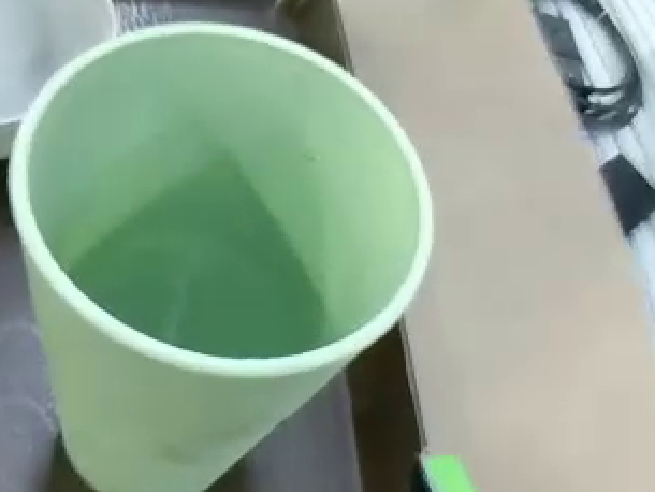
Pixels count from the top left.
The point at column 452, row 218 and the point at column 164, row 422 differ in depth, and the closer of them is the point at column 164, row 422.
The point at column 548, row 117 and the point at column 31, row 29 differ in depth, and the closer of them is the point at column 31, row 29.
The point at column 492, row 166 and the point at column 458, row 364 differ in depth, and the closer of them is the point at column 458, row 364.
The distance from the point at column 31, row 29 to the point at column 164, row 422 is 260 millimetres.
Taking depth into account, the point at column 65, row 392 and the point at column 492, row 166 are 296 millimetres apart.
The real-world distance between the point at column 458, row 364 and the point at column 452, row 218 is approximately 81 millimetres.
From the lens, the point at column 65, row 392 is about 184 millimetres away.
